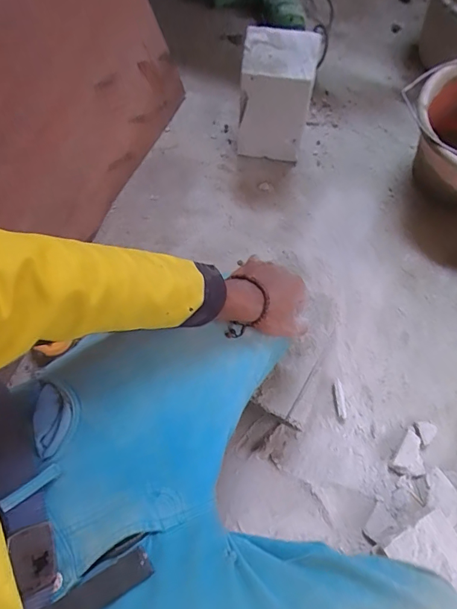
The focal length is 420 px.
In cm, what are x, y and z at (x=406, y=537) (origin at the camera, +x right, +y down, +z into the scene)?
(24.8, 32.4, 58.2)

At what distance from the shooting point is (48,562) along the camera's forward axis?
0.36 meters

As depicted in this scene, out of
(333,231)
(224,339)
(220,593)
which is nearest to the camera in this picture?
(220,593)

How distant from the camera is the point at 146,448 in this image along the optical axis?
41.2cm

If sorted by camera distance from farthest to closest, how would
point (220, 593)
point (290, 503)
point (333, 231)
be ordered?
point (333, 231), point (290, 503), point (220, 593)

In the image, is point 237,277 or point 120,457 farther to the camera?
point 237,277

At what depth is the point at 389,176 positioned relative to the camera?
82.9 cm

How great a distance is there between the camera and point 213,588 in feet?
1.16

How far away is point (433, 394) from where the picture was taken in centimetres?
69.3

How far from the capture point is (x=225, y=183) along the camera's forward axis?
82.4 cm

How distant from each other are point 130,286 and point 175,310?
59 mm

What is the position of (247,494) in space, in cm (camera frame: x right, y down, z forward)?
(2.9, 29.0, 63.9)

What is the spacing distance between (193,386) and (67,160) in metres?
0.47

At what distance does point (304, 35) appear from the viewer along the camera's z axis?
2.257 feet

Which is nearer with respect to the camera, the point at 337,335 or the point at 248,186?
the point at 337,335

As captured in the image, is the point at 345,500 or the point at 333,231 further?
the point at 333,231

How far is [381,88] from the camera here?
0.89m

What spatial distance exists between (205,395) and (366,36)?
0.98m

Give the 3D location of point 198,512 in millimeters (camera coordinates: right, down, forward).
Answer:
(-28, 192, 386)

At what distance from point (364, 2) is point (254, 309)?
0.99 metres

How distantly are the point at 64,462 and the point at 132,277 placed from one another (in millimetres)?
193

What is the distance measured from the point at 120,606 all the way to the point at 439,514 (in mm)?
466

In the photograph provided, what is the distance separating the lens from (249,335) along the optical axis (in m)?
0.48
